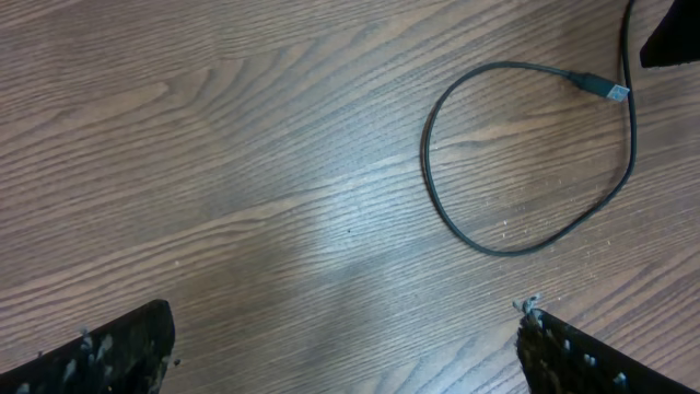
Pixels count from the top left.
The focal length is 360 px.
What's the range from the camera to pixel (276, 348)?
Maybe 27.8cm.
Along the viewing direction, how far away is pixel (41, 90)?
Depth: 28.2cm.
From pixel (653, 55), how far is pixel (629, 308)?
Roughly 21.0cm in a straight line.
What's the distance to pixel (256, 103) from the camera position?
29.7cm.
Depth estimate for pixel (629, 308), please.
I'd estimate 31.1cm.
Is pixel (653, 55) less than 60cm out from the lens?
Yes.
